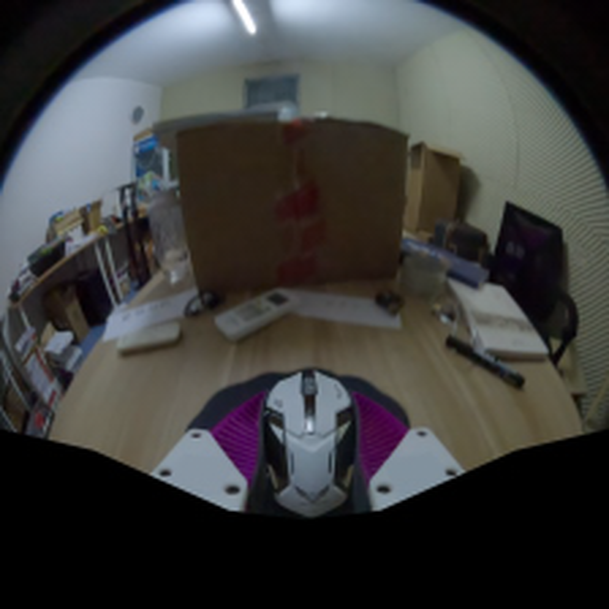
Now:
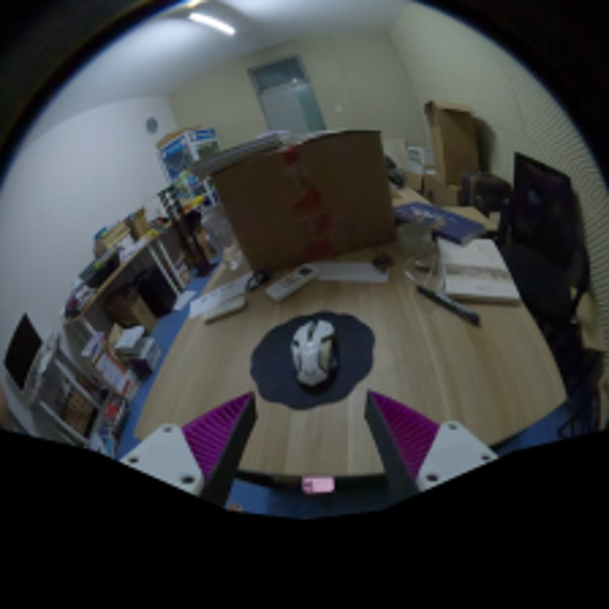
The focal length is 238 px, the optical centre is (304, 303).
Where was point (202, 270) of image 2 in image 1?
[142, 283]
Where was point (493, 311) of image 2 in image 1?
[528, 369]
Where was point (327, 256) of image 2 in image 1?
[307, 284]
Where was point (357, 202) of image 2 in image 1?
[364, 215]
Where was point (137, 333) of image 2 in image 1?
[66, 338]
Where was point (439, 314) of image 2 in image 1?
[480, 376]
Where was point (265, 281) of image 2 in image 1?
[213, 305]
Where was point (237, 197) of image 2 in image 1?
[203, 171]
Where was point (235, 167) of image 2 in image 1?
[213, 129]
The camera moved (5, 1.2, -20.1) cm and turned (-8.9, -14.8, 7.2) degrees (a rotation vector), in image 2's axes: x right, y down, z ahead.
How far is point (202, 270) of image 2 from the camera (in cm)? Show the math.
Match in image 1: (142, 283)
Lens distortion: too large to triangulate
Depth ≈ 262.9 cm
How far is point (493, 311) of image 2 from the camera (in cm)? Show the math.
Match in image 1: (528, 369)
Lens distortion: too large to triangulate
Depth ≈ 33.6 cm
